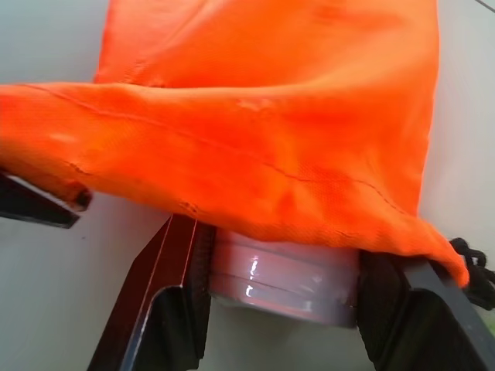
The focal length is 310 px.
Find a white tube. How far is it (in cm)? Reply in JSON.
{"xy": [285, 273], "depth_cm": 6.8}
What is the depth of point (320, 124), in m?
0.07
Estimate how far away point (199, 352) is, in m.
0.07
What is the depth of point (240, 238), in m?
0.07
